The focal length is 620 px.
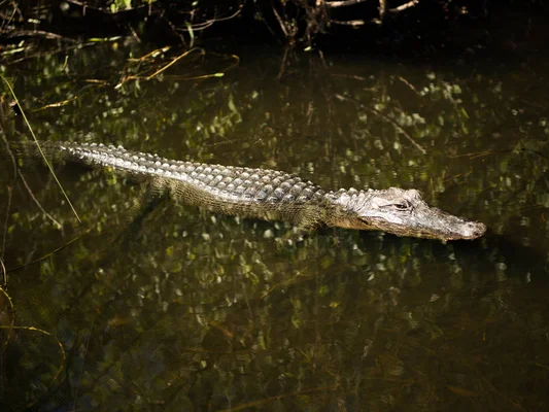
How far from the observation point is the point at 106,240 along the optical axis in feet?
15.1

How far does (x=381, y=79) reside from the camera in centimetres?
709

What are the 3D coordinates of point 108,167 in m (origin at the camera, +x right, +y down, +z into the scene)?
(-1.43, -0.33, 5.41)

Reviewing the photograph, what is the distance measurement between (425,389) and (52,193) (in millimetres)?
3455

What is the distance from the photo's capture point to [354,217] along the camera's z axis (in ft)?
15.2

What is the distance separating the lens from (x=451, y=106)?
6.30 m

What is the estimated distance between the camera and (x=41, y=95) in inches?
279

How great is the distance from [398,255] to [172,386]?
5.87 ft

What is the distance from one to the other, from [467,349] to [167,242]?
2.22 metres

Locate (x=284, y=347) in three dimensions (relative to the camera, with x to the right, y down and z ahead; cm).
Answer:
(6, 81, 356)

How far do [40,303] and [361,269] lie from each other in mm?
2086

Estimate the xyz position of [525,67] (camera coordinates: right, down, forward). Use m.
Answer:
(2.87, -1.58, 7.08)

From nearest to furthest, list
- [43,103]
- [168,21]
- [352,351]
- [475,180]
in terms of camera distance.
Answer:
1. [352,351]
2. [475,180]
3. [43,103]
4. [168,21]

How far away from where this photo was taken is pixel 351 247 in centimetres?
443

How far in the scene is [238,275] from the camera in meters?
4.18

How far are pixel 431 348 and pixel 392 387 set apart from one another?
14.9 inches

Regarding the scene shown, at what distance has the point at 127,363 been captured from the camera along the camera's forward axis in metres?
3.54

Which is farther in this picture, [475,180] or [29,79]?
[29,79]

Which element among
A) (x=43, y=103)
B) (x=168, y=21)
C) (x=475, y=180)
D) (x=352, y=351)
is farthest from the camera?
(x=168, y=21)

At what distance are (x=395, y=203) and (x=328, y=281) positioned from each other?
34.0 inches

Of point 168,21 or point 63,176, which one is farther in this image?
point 168,21

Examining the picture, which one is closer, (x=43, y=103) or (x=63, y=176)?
(x=63, y=176)

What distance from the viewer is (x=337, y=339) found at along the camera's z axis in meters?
3.59
